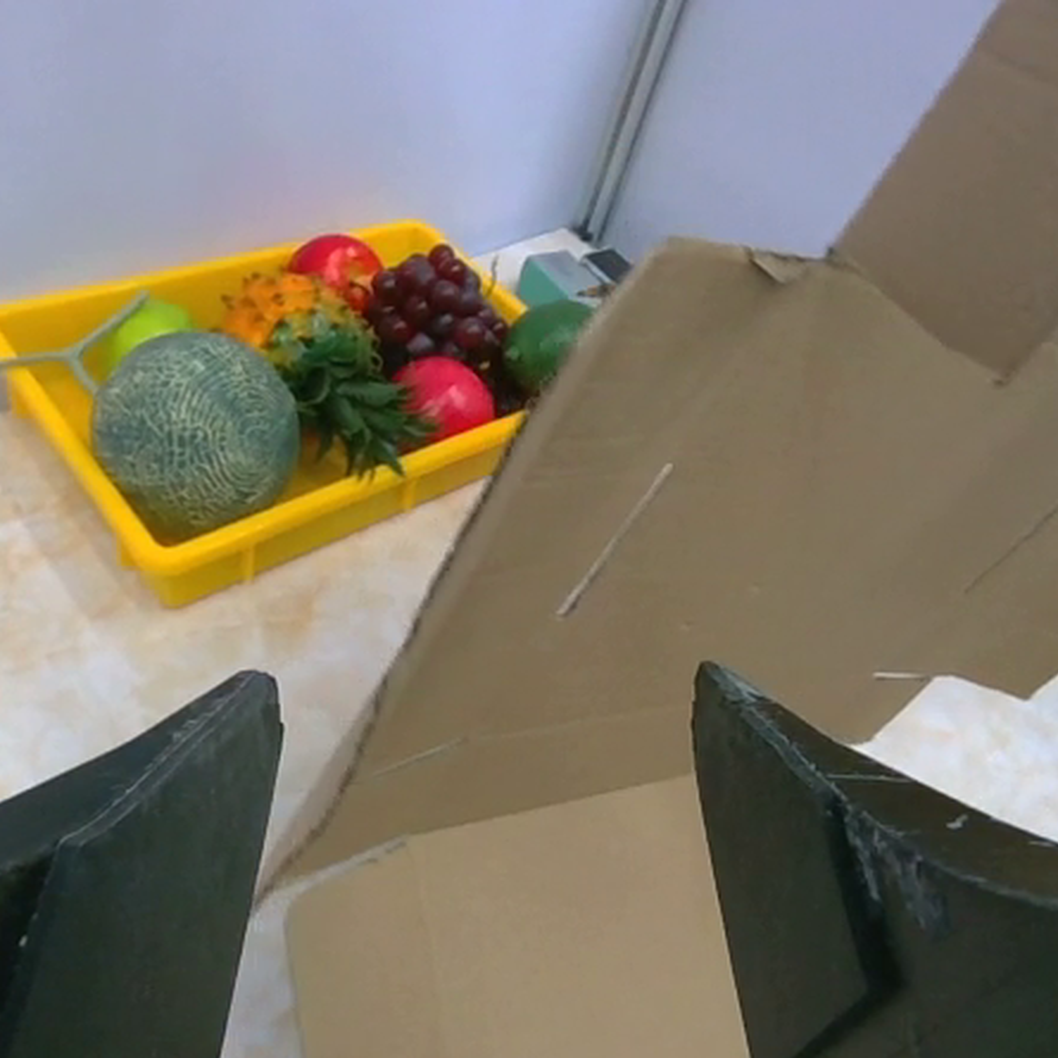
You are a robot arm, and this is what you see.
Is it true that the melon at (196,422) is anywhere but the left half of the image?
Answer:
no
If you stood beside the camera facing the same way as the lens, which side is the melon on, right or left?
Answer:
left
